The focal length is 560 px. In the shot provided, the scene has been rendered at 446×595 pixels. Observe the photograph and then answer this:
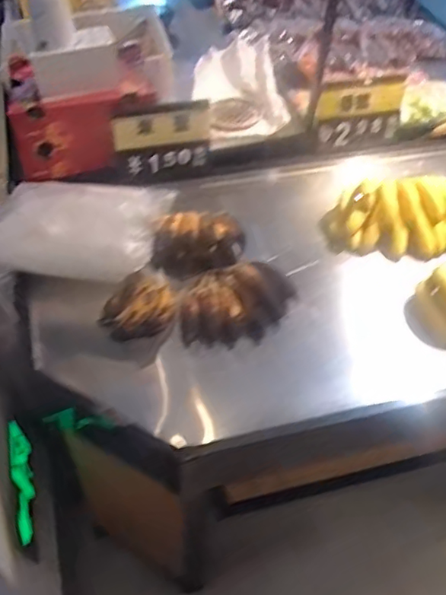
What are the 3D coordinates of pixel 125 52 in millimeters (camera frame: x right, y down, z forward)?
(-201, -505, 1178)

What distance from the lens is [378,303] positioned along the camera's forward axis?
107.9 cm

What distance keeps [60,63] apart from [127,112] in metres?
0.151

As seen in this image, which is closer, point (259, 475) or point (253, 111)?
point (259, 475)

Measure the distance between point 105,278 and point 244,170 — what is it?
440mm

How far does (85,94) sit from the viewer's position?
1.116m

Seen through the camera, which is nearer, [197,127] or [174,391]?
[174,391]

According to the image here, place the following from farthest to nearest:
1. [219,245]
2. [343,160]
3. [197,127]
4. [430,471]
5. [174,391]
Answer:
[430,471], [343,160], [197,127], [219,245], [174,391]

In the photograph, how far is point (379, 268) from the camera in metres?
1.131

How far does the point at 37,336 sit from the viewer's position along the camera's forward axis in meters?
0.946

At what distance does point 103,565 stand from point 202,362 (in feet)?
2.111

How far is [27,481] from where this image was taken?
1076 mm

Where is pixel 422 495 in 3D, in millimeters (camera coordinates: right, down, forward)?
(558, 554, 1556)

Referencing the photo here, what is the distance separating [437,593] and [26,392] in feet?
3.734

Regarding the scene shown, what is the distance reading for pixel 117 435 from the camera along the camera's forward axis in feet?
2.819

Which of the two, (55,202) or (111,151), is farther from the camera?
(111,151)

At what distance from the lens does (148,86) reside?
3.657 ft

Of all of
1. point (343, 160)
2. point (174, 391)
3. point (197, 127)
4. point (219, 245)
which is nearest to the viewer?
point (174, 391)

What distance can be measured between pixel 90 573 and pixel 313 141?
1.114 meters

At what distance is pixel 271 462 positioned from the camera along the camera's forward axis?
0.917 m

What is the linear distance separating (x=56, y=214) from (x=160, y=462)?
474 millimetres

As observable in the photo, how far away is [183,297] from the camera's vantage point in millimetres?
1010

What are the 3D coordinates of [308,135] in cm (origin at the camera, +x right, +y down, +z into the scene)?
(19.5, -36.9, 129.9)
